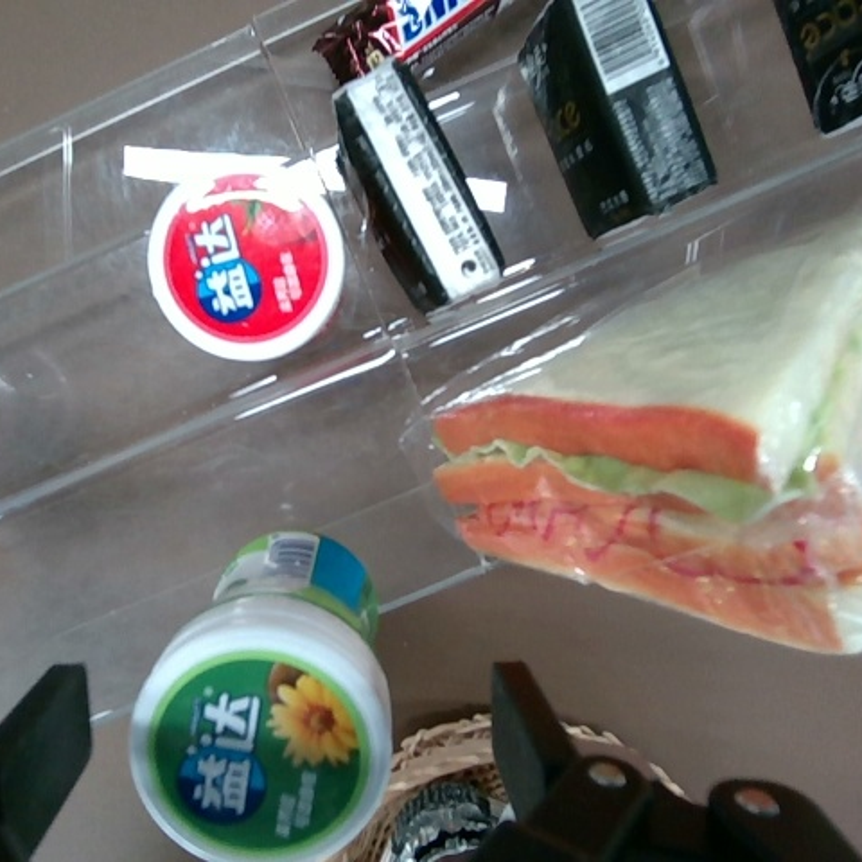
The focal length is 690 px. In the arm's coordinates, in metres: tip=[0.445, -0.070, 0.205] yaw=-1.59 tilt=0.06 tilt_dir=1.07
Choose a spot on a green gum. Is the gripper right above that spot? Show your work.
Green gum: at (259, 737)
Spot straight below the gripper: (296, 669)
Offset right in the image ≈ -0.006 m
Offset up in the image ≈ -0.007 m
Image right, in the arm's axes = (cos(yaw), sin(yaw)) = (cos(-1.59), sin(-1.59)) = (-0.019, -1.000)
Image up, in the arm's axes = (-sin(yaw), cos(yaw)) = (1.000, -0.019)
Move = offset right * image right + offset up * image up = -0.006 * (-0.019, -1.000) + (-0.007) * (1.000, -0.019) = (-0.007, 0.006) m
Target = tip + move = (0.445, -0.070) + (-0.007, 0.006) = (0.438, -0.064) m
Distance to move = sqrt((-0.007)^2 + 0.006^2) = 0.009 m
Lined up (within 0.02 m)? 0.009 < 0.02, so yes
